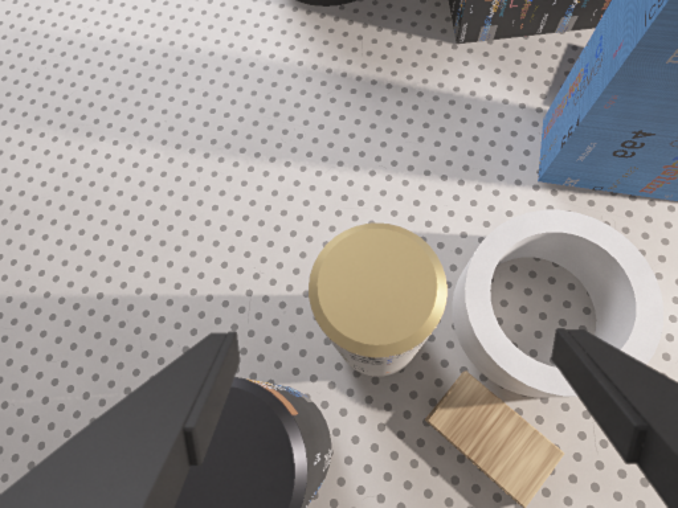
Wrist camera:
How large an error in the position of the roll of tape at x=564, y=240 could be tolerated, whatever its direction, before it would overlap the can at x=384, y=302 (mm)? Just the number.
23

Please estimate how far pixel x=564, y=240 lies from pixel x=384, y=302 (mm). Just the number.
155

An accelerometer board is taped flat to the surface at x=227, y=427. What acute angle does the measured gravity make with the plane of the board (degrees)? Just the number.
90

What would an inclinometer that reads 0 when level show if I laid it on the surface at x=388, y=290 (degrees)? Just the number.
0

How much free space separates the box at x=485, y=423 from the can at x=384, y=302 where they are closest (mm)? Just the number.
28

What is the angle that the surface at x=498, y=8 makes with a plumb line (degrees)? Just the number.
0

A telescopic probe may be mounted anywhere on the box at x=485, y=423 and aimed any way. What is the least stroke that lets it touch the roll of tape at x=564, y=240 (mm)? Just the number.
7

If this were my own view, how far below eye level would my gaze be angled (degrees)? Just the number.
72

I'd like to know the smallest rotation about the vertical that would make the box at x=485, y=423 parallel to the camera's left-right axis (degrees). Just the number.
42

